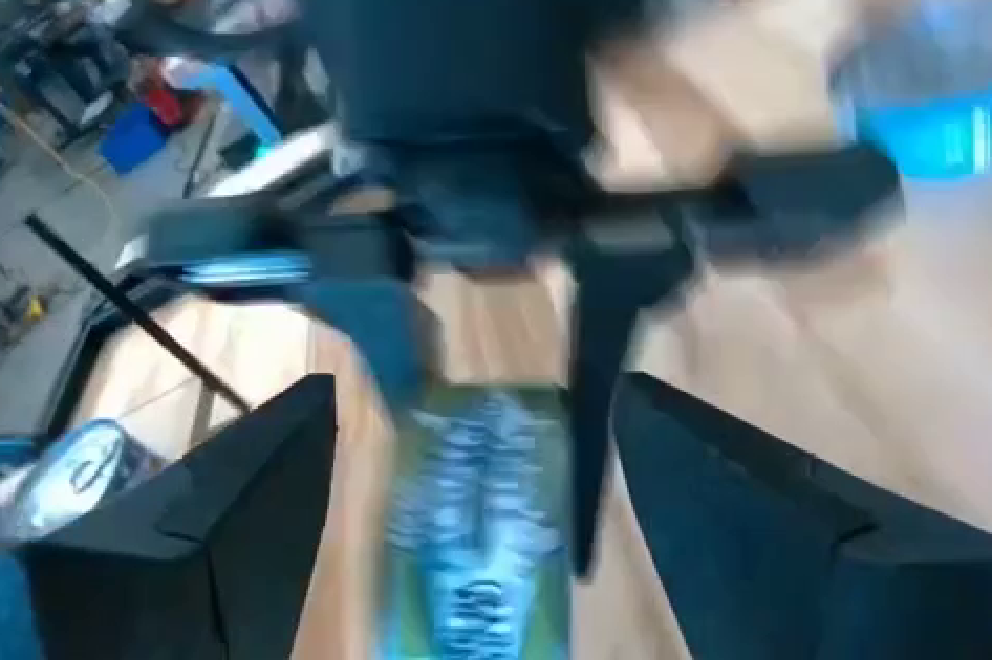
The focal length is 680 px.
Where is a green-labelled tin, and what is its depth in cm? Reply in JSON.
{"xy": [475, 573], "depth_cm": 11.1}
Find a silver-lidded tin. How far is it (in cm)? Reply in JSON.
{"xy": [97, 462], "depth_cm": 34.1}
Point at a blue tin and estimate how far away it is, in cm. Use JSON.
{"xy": [955, 80], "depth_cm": 27.6}
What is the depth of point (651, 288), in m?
0.15
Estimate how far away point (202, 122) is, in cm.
361.7
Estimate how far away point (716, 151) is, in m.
0.37
